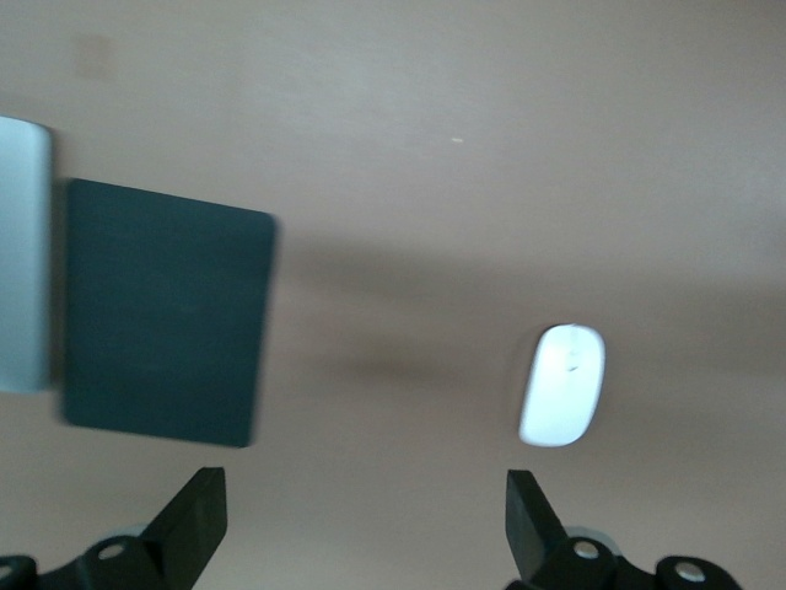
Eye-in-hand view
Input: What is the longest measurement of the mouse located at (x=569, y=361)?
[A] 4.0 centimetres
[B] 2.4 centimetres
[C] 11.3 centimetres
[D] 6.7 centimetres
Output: C
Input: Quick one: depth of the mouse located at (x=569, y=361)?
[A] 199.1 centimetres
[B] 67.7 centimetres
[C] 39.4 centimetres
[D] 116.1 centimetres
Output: C
